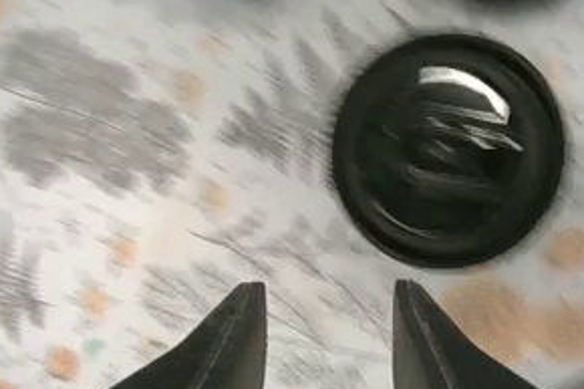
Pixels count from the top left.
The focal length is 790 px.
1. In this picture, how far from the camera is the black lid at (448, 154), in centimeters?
Estimated at 28.3 centimeters.
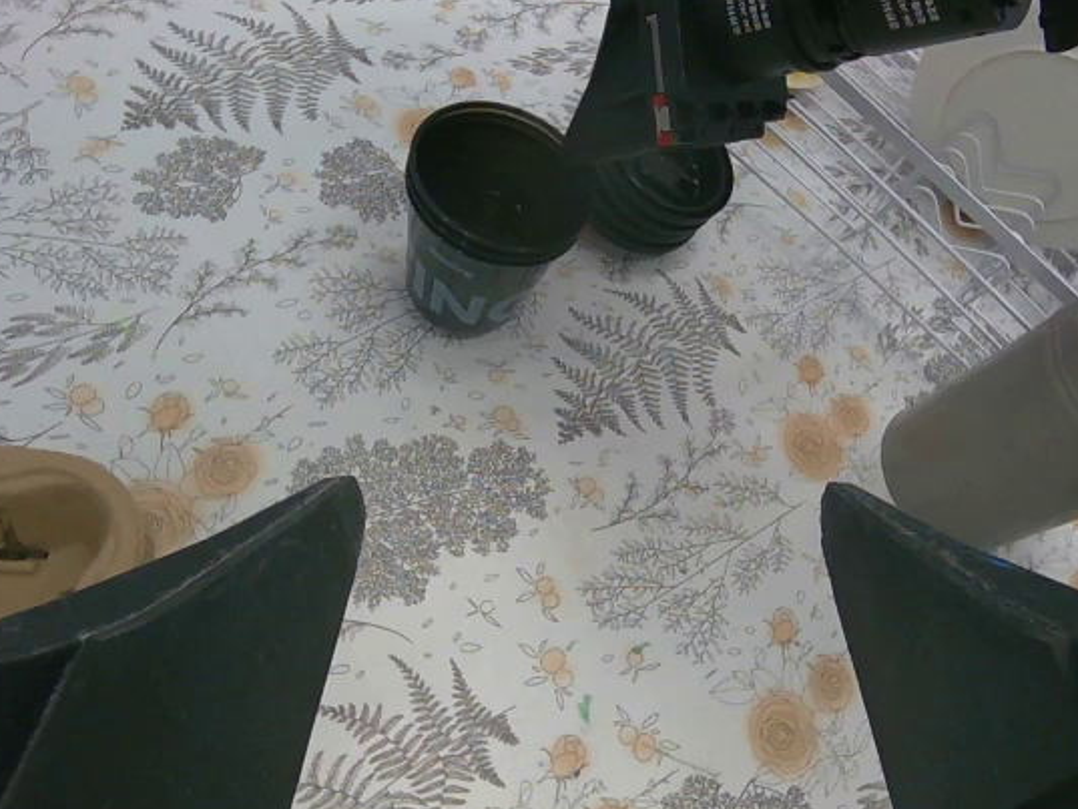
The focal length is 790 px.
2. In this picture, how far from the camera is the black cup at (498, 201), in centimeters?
Estimated at 41.0 centimeters.
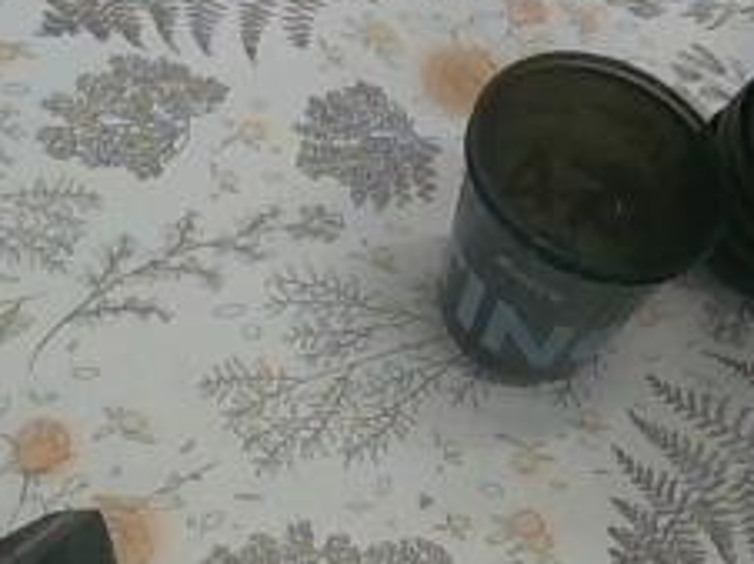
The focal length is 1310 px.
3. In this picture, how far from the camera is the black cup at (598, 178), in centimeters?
Estimated at 45.5 centimeters.
